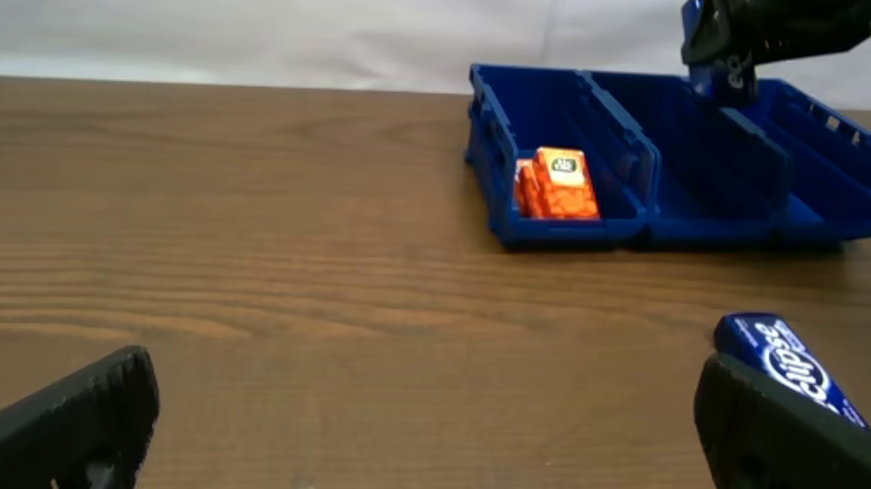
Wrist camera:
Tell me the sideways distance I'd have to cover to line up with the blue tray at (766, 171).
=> 23.1cm right
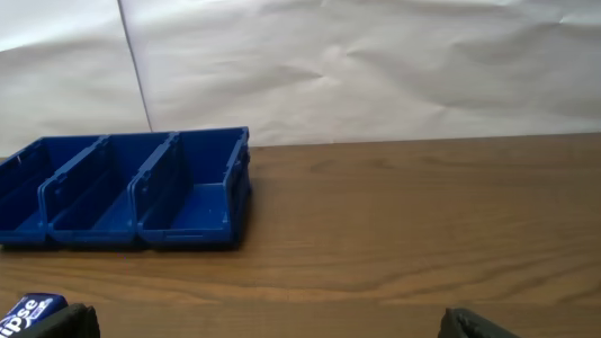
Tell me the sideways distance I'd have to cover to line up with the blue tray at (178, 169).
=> 12.6cm left
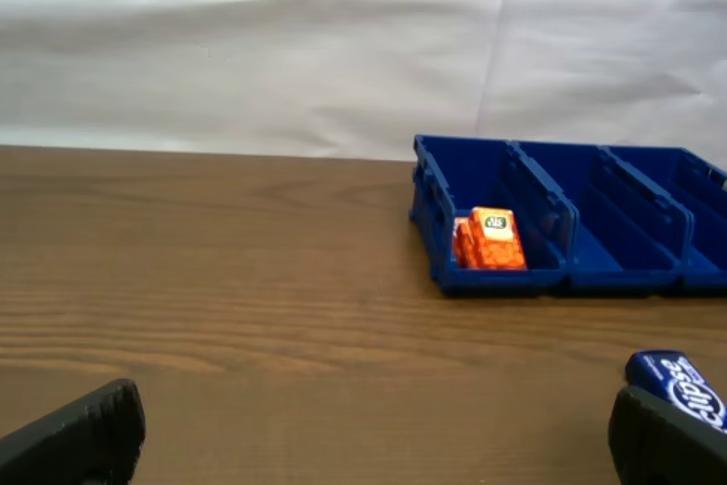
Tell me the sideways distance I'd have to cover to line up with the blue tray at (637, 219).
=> 22.2cm right
